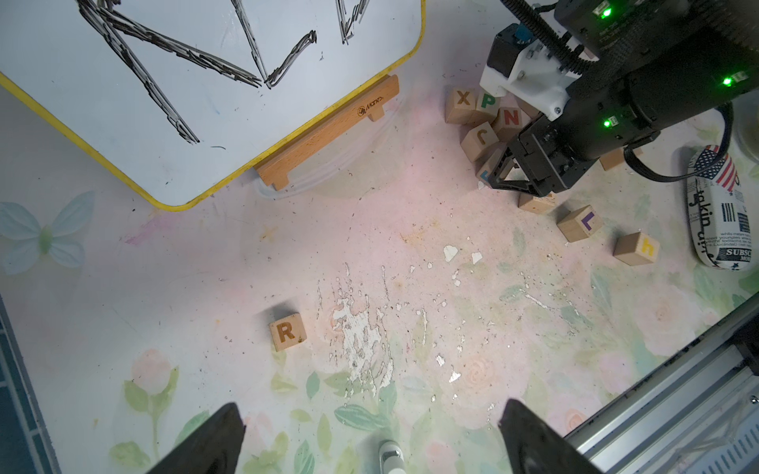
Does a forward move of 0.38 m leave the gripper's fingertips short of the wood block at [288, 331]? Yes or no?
No
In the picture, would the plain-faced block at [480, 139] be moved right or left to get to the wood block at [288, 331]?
left
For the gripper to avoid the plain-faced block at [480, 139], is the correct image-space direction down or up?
down
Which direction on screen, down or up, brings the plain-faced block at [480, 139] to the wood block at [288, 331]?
down
